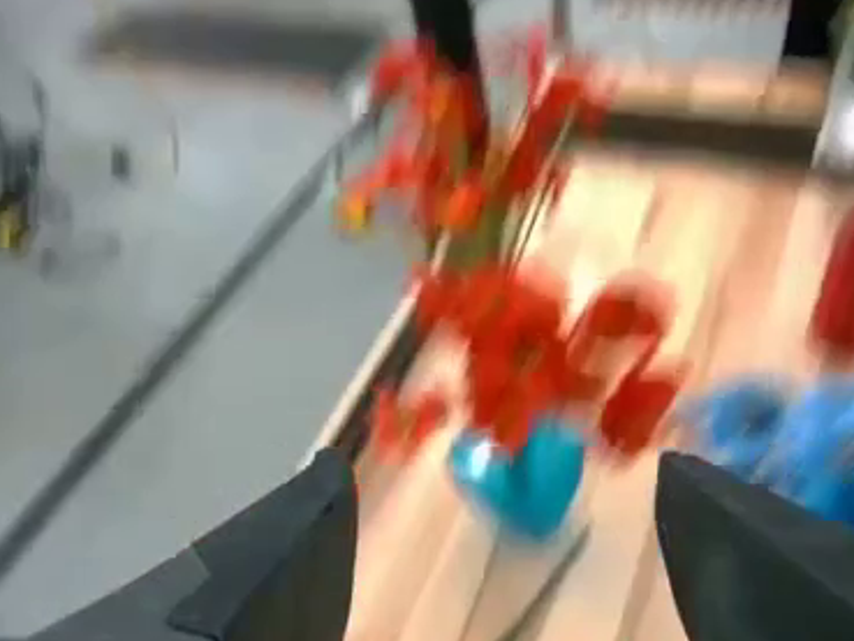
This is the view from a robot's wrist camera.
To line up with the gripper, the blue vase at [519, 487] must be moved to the left in this image.
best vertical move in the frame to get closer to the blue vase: down
